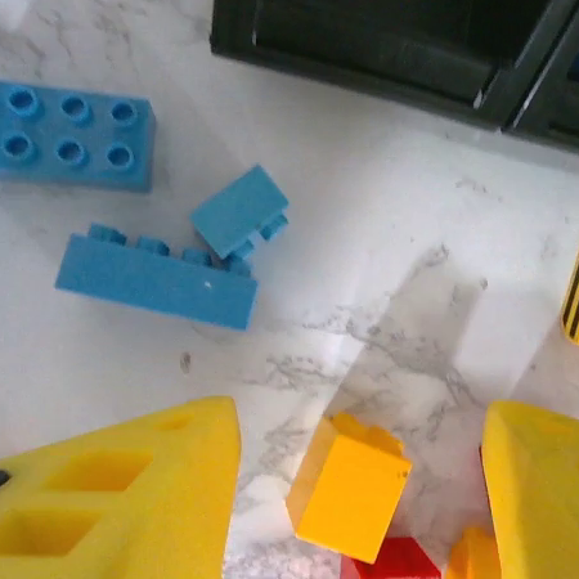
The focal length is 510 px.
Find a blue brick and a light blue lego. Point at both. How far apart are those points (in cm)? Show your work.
Blue brick: at (12, 131), depth ≈ 17.1 cm
Light blue lego: at (140, 275), depth ≈ 16.8 cm
Difference in the image plane ≈ 6.8 cm
Depth difference = 17.1 − 16.8 = 0.3 cm
Straight-line distance = √(difference in the image plane² + depth difference²) = √(6.8² + 0.3²) = 6.8 cm
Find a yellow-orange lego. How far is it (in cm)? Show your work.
Position in the image: (349, 485)
Edges: (323, 546), (372, 427)
Size in pixels = √((372 − 323)² + (546 − 427)²) = 129 px
True size ≈ 4.5 cm
Distance = focal length × true size / size in pixels = 510 × 4.5 / 129 = 17.8 cm
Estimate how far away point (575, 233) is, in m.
0.249
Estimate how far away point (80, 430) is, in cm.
18.9
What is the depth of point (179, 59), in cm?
20.7
